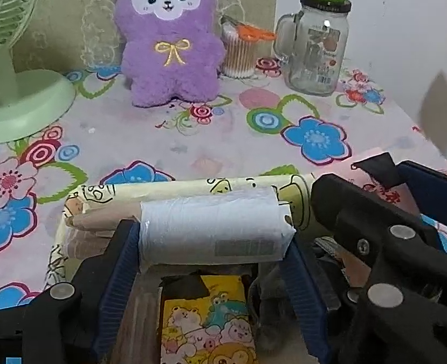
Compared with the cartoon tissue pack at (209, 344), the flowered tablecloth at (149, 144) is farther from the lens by 211 mm.
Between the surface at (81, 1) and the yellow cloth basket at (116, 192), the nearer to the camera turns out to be the yellow cloth basket at (116, 192).
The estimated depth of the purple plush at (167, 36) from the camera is 372 mm.
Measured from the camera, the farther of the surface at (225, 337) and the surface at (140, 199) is the surface at (140, 199).
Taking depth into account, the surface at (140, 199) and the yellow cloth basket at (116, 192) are 14 mm apart.
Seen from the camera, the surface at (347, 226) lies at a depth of 93 mm.
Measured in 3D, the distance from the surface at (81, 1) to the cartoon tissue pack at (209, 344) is 485 mm.
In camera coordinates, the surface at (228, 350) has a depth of 150 mm.
